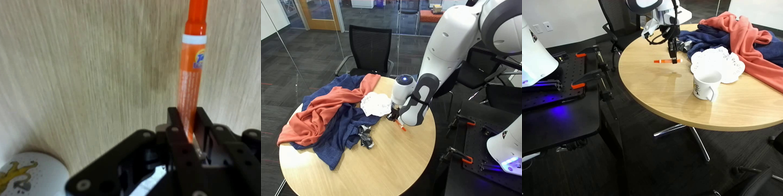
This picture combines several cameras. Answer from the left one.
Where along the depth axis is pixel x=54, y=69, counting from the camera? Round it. 0.19 metres
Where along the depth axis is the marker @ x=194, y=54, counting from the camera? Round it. 0.13 metres
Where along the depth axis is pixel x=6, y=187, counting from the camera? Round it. 0.20 metres
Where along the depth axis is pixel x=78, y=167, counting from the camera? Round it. 0.26 metres
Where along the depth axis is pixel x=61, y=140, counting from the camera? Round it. 0.24 metres
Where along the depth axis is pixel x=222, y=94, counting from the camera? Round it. 0.19 metres
